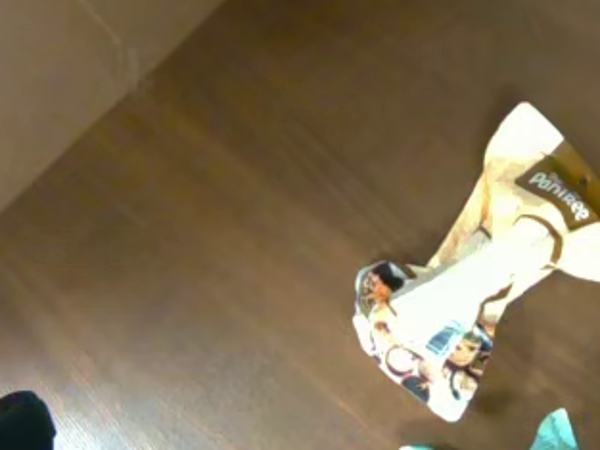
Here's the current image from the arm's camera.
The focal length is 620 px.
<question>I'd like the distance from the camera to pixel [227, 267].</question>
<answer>52.2 cm</answer>
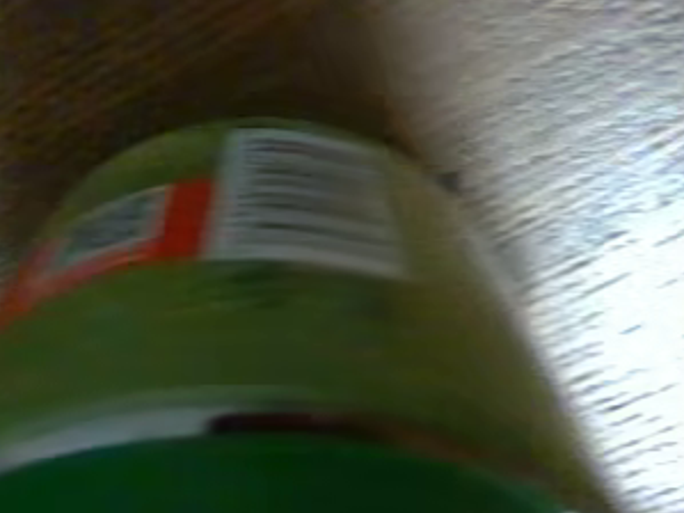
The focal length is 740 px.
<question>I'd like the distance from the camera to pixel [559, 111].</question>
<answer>9.7 cm</answer>
